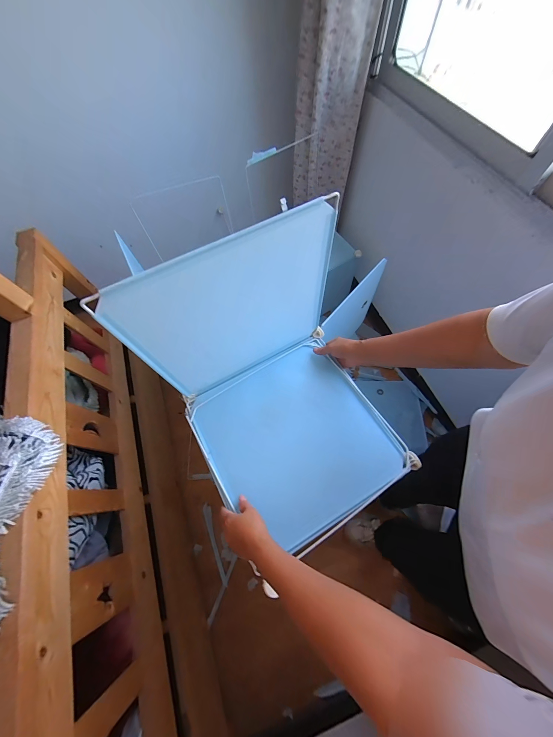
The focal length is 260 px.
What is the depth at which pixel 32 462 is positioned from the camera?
20.12 inches

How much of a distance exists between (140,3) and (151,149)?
1.575ft

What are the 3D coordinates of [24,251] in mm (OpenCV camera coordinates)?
(-747, -346, 775)

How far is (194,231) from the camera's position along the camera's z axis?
1.570 metres

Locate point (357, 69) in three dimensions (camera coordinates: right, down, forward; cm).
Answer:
(26.1, -96.8, 84.9)

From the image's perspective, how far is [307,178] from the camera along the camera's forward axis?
1.224 metres

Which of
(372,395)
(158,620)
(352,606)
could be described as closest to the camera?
(352,606)

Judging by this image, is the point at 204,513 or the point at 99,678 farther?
the point at 204,513

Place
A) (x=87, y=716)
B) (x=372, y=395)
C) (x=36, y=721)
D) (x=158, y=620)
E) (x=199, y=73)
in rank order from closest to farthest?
(x=36, y=721)
(x=87, y=716)
(x=158, y=620)
(x=199, y=73)
(x=372, y=395)

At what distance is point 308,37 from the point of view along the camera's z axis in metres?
0.803

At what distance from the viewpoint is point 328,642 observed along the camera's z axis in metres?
0.258

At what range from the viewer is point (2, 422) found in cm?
54.5

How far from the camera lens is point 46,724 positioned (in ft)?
1.349

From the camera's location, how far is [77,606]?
21.17 inches

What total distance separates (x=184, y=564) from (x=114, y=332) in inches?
42.20

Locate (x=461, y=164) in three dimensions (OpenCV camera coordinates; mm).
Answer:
(508, -559, 718)

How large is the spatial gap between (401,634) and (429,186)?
1.109 m

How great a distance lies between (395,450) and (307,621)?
13.94 inches

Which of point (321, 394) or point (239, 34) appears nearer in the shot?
point (321, 394)

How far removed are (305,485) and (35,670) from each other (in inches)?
20.51

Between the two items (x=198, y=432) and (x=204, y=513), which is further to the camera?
(x=204, y=513)

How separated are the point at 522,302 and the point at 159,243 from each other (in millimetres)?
1769

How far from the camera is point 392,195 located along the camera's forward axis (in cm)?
100.4
